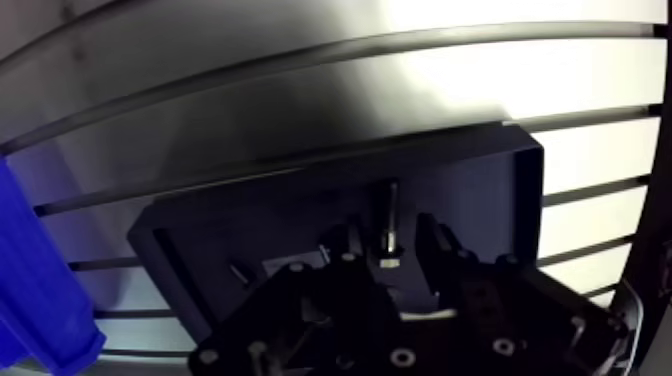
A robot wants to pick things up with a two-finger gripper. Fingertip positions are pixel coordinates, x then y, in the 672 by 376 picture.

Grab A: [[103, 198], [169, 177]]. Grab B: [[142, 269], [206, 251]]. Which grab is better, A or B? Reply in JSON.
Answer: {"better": "B", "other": "misses"}

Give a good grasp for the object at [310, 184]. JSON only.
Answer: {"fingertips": [[313, 145], [328, 198]]}

